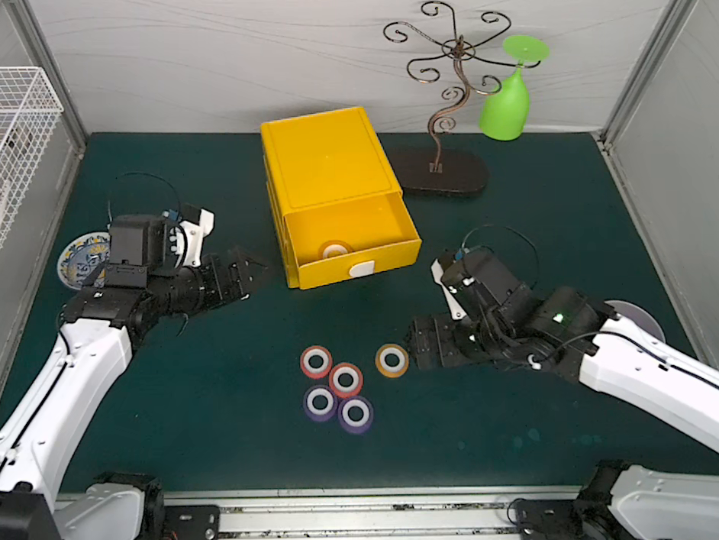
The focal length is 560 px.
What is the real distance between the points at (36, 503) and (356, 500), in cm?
50.5
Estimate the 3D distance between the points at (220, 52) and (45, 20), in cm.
32.7
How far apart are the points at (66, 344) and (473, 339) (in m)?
0.442
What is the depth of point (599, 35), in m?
1.080
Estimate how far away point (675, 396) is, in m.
0.476
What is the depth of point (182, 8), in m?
1.023
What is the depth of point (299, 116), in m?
0.956
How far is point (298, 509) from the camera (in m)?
0.784
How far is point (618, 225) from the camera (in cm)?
110.5
